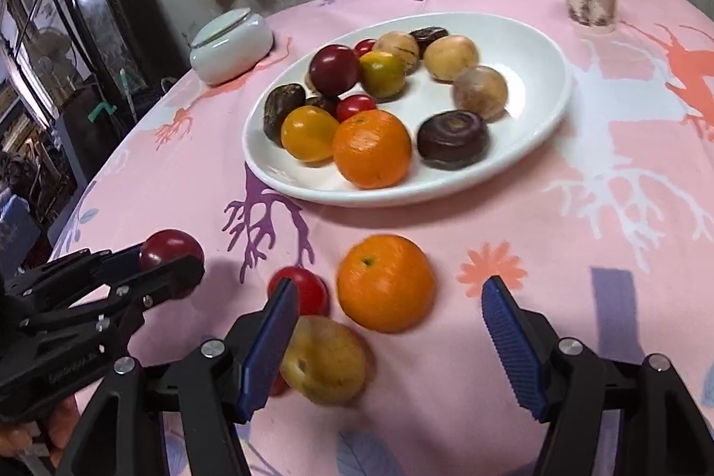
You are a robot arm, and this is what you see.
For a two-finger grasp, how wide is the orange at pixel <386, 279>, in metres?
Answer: 0.042 meters.
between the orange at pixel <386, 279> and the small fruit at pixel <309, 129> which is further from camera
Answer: The small fruit.
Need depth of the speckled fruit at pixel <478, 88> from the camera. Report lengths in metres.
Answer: 0.196 meters.
